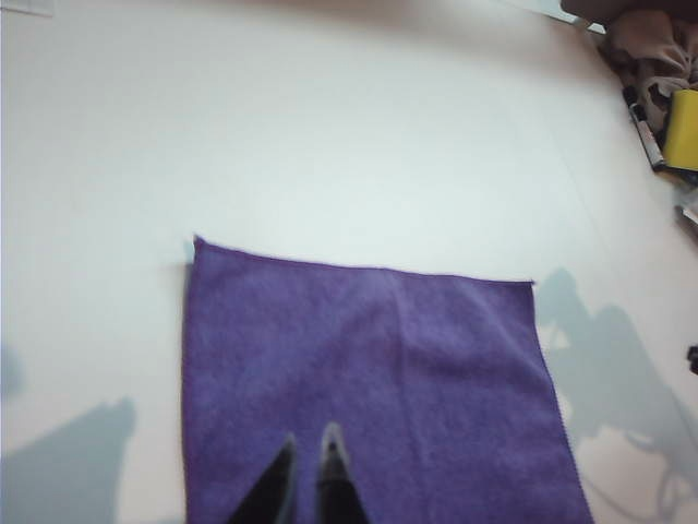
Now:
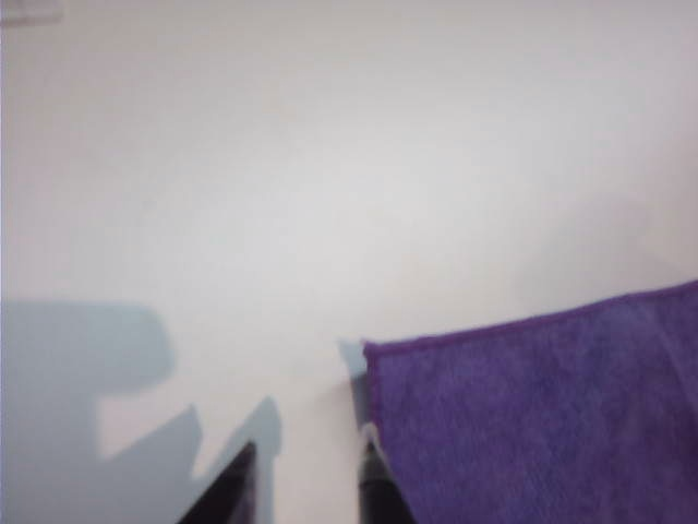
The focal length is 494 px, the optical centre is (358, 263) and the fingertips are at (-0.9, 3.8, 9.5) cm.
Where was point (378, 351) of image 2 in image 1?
[204, 245]
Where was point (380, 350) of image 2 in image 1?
[205, 245]
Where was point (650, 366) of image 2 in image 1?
[382, 306]
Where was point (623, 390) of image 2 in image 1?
[360, 313]
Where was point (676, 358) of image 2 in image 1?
[406, 311]
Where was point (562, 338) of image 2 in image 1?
[332, 279]
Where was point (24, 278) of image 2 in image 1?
out of view
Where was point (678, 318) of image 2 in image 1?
[418, 291]
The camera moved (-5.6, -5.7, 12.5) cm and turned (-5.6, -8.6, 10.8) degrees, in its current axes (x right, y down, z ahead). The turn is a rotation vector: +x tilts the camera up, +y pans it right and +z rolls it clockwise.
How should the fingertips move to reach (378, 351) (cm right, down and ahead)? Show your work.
Match in image 1: (204, 245)
Lens distortion: small
With the camera's turn undone = (204, 245) rotated by (5.6, 8.6, -10.8) degrees = (276, 220)
Disparity in y = 220 − 351 = -131 px
Pixels from centre = 220 − 263 = -43 px
Depth = (focal length × move down − pixels from centre × move ahead) / disparity = (494 × (-5.7) − (-43) × 12.5) / (-131) = (-2815.8 − (-537.5)) / (-131) = -2278.3 / (-131) = 17.4 cm
Right of the camera = (x − centre x) × depth / focal length = (378 − 358) × 17.4 / 494 = 0.7 cm
Down from the camera = (y − centre y) × depth / focal length = (351 − 263) × 17.4 / 494 = 3.1 cm
Offset = (right, down, depth) − fingertips = (0.7, 3.1, 17.4) − (-0.9, 3.8, 9.5) = (1.6, -0.7, 7.9) cm
Between the fingers? no
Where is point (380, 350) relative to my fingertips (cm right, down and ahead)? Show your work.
Match in image 1: (205, 245)
Lens distortion: small
With the camera's turn undone = (205, 245) rotated by (5.6, 8.6, -10.8) degrees = (277, 219)
Disparity in y = 219 − 350 = -131 px
Pixels from centre = 219 − 263 = -44 px
Depth = (focal length × move down − pixels from centre × move ahead) / disparity = (494 × (-5.7) − (-44) × 12.5) / (-131) = (-2815.8 − (-550)) / (-131) = -2265.8 / (-131) = 17.3 cm
Right of the camera = (x − centre x) × depth / focal length = (380 − 358) × 17.3 / 494 = 0.8 cm
Down from the camera = (y − centre y) × depth / focal length = (350 − 263) × 17.3 / 494 = 3.0 cm
Offset = (right, down, depth) − fingertips = (0.8, 3.0, 17.3) − (-0.9, 3.8, 9.5) = (1.7, -0.8, 7.8) cm
Between the fingers? no
